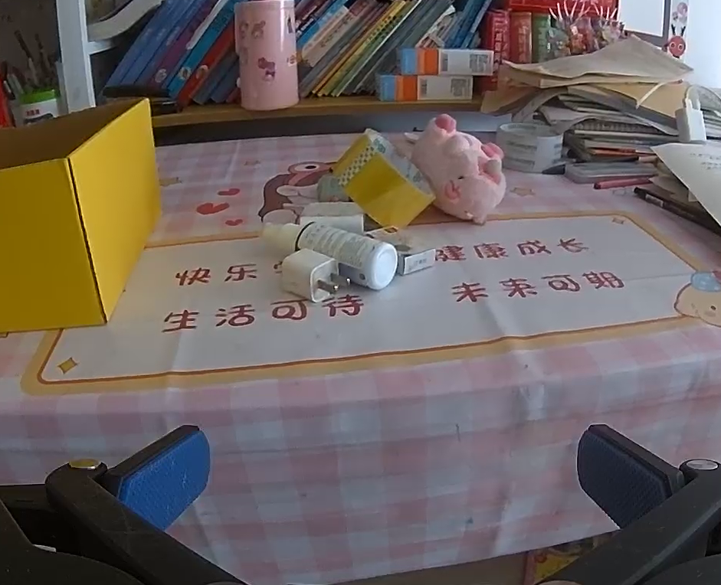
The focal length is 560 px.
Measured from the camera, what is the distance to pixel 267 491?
1.038 feet

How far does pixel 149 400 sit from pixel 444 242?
0.268 m

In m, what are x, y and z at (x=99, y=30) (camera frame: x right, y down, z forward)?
(-0.391, -0.386, 0.722)

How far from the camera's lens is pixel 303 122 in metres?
0.848

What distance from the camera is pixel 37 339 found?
0.343m

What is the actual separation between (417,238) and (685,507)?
0.404 metres

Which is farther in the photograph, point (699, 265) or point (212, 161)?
point (212, 161)

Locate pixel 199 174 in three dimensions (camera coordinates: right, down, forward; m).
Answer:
(-0.189, -0.137, 0.643)

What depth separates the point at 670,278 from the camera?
399 millimetres

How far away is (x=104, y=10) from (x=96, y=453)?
856 mm

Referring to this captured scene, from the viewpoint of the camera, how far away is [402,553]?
1.189ft

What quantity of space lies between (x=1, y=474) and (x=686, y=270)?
1.710 feet

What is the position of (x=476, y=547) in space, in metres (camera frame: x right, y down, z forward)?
(0.081, 0.183, 0.374)

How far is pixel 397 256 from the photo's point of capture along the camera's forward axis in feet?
1.297

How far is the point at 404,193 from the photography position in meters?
0.438

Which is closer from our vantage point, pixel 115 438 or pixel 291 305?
pixel 115 438

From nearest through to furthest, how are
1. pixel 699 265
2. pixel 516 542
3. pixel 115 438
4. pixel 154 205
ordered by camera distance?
pixel 115 438 → pixel 516 542 → pixel 699 265 → pixel 154 205

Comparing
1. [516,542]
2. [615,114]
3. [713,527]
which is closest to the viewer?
[713,527]

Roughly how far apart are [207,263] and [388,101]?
0.488 metres

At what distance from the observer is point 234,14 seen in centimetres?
73.8

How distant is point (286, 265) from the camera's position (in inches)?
15.01

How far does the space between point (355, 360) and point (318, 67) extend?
0.641 m
